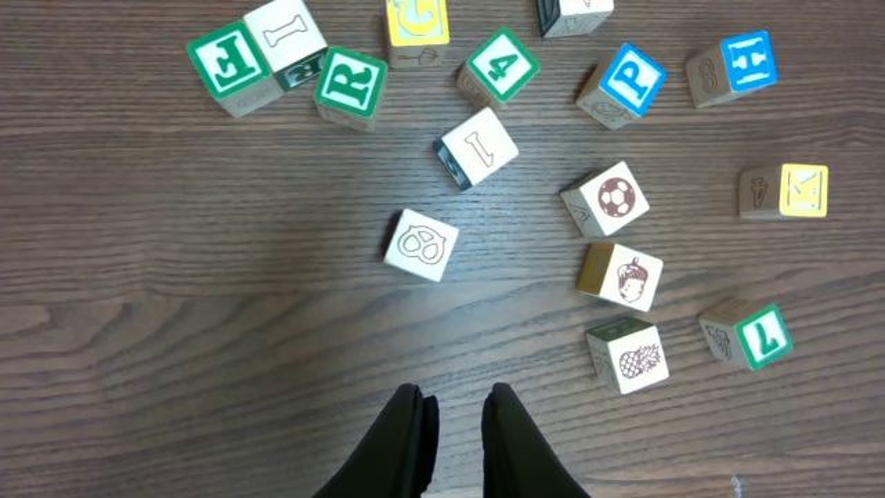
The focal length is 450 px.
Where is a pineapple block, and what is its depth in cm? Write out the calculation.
Position in the image: (625, 340)
Endpoints: (616, 321), (640, 388)
Span in the image = sqrt((640 - 616)^2 + (388 - 321)^2) = 71 px
Actual span ≈ 3.8 cm
Depth = focal length * actual span / span in the image = 450 * 3.8 / 71 = 24.1 cm
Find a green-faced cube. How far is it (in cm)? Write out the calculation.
Position in the image: (502, 67)
Endpoints: (470, 99), (523, 45)
Span in the image = sqrt((523 - 470)^2 + (99 - 45)^2) = 76 px
Actual span ≈ 3.8 cm
Depth = focal length * actual span / span in the image = 450 * 3.8 / 76 = 22.5 cm
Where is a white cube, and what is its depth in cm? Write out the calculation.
Position in the image: (422, 244)
Endpoints: (394, 235), (449, 256)
Span in the image = sqrt((449 - 394)^2 + (256 - 235)^2) = 59 px
Actual span ≈ 3.0 cm
Depth = focal length * actual span / span in the image = 450 * 3.0 / 59 = 22.9 cm
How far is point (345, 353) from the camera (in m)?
0.250
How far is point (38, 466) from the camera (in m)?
0.230
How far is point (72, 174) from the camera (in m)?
0.230
